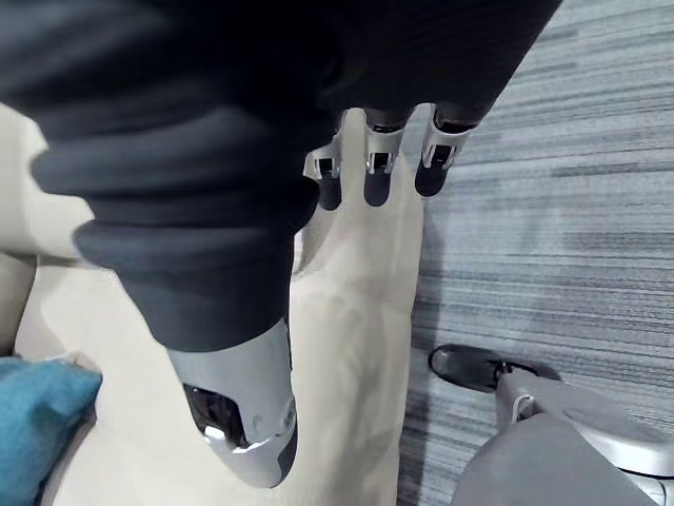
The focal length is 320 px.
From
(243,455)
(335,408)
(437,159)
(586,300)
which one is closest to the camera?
(243,455)

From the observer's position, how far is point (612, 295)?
514mm

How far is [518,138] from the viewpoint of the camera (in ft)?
2.061

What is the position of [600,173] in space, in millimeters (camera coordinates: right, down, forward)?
(478, -162, 557)

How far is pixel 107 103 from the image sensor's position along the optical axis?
4.1 cm

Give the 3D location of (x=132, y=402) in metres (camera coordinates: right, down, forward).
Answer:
(-0.223, 0.155, 0.360)

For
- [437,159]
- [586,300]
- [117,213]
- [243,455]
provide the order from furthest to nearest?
[586,300] > [437,159] > [243,455] > [117,213]

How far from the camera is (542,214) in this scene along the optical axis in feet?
1.904

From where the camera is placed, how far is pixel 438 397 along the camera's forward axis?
58.2cm

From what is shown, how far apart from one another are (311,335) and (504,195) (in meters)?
0.509

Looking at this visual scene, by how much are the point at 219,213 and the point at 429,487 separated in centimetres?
66.8

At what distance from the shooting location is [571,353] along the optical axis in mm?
518

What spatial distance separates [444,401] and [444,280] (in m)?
0.221

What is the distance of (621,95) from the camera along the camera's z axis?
1.865 ft

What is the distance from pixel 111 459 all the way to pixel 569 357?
2.162 ft

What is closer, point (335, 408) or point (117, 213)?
point (117, 213)

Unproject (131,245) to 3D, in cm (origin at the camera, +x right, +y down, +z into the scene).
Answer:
(-3.3, -0.3, 5.3)

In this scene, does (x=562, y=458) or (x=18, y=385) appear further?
(x=18, y=385)

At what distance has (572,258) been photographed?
54.7 centimetres

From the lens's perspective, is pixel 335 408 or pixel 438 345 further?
pixel 438 345

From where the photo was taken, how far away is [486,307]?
0.584 meters

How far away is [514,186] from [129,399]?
70.5cm

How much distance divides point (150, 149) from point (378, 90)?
46mm
